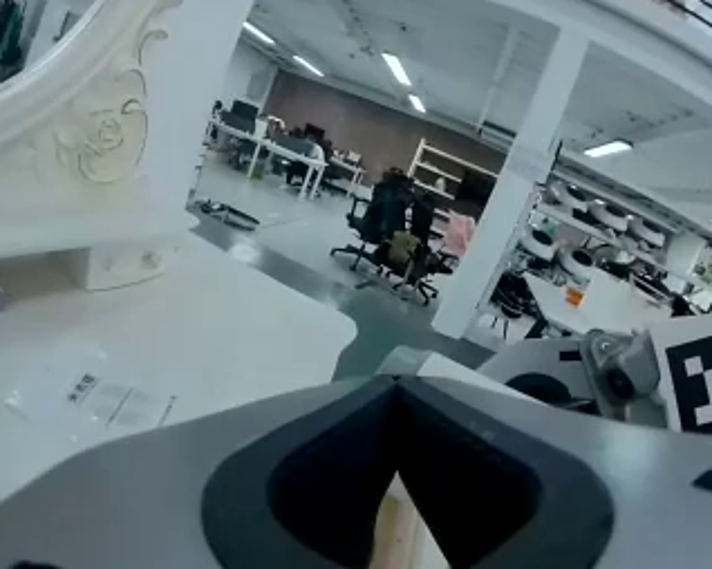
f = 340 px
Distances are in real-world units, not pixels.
<question>Distance from pixel x=433, y=299 to pixel x=128, y=104? A rough figure will do.</question>
<answer>about 11 feet</answer>
<question>How much is the distance from pixel x=251, y=341 to pixel x=301, y=79? A rough figure will do.</question>
<answer>about 15 feet</answer>
<question>the depth at pixel x=558, y=12? A rough figure will do.</question>
<answer>about 5 feet</answer>
<question>Ranking pixel x=128, y=104 and pixel x=247, y=108 by distance from the camera, which comes out farther?</question>
<answer>pixel x=247, y=108</answer>
<question>Tell me the distance from the camera to pixel x=301, y=79. A rough figure will do.</question>
<answer>about 13 feet</answer>
<question>Between pixel x=251, y=341 and pixel x=319, y=263, which is further from where the shot was taken?</question>
<answer>pixel x=319, y=263</answer>
